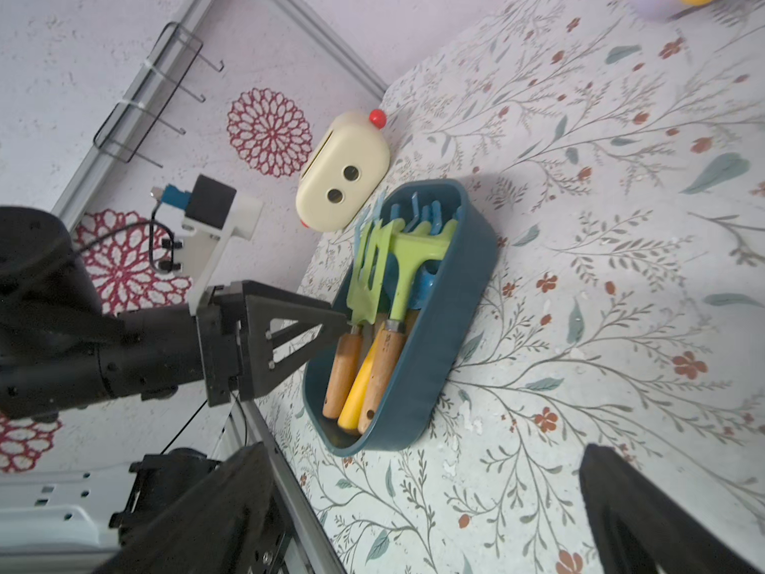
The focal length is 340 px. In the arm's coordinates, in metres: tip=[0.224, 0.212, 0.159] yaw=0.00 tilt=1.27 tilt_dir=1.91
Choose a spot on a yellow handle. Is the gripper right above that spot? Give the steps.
Yellow handle: pixel (359, 392)
Spot straight below the gripper: (636, 510)
Offset right in the image: about -0.181 m
Offset up in the image: about 0.088 m
Image right, in the arm's axes = (cos(yaw), sin(yaw)) = (cos(0.00), sin(0.00)) = (1.000, 0.000)
Image up, in the arm's axes = (-sin(yaw), cos(yaw)) = (0.000, 1.000)
Move = offset right * image right + offset up * image up = -0.181 * (1.000, 0.000) + 0.088 * (0.000, 1.000) = (-0.181, 0.088) m
Goal = tip + move = (0.224, 0.212) + (-0.181, 0.088) = (0.043, 0.300) m
Distance to move = sqrt((-0.181)^2 + 0.088^2) = 0.201 m
Lined up (within 0.02 m)? 0.201 >= 0.02, so no
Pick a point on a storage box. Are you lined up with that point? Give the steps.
Storage box: pixel (455, 314)
Spot straight below the gripper: (636, 510)
Offset right in the image: about -0.086 m
Offset up in the image: about 0.133 m
Image right, in the arm's axes = (cos(yaw), sin(yaw)) = (cos(0.00), sin(0.00)) = (1.000, 0.000)
Image up, in the arm's axes = (-sin(yaw), cos(yaw)) = (0.000, 1.000)
Move = offset right * image right + offset up * image up = -0.086 * (1.000, 0.000) + 0.133 * (0.000, 1.000) = (-0.086, 0.133) m
Goal = tip + move = (0.224, 0.212) + (-0.086, 0.133) = (0.138, 0.345) m
Distance to move = sqrt((-0.086)^2 + 0.133^2) = 0.158 m
Lined up (within 0.02 m)? 0.158 >= 0.02, so no
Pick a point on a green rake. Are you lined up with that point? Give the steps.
Green rake: pixel (364, 278)
Spot straight below the gripper: (636, 510)
Offset right in the image: about -0.159 m
Offset up in the image: about 0.183 m
Image right, in the arm's axes = (cos(yaw), sin(yaw)) = (cos(0.00), sin(0.00)) = (1.000, 0.000)
Image up, in the arm's axes = (-sin(yaw), cos(yaw)) = (0.000, 1.000)
Move = offset right * image right + offset up * image up = -0.159 * (1.000, 0.000) + 0.183 * (0.000, 1.000) = (-0.159, 0.183) m
Goal = tip + move = (0.224, 0.212) + (-0.159, 0.183) = (0.065, 0.395) m
Distance to move = sqrt((-0.159)^2 + 0.183^2) = 0.242 m
Lined up (within 0.02 m)? 0.242 >= 0.02, so no
